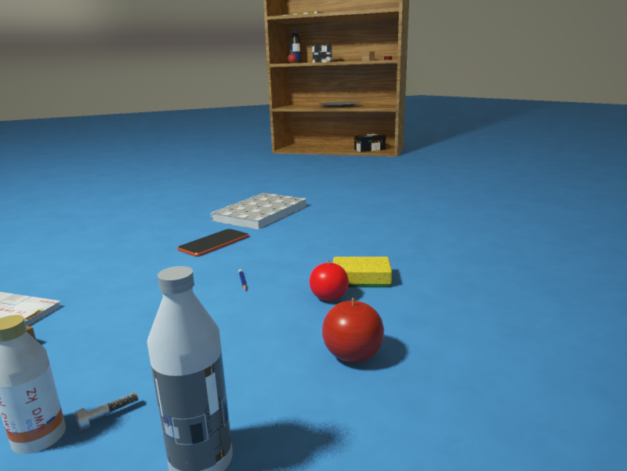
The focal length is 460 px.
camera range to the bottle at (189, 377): 16.0 in
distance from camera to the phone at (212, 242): 41.4 in
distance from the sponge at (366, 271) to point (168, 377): 18.8 in
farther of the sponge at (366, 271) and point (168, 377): the sponge at (366, 271)
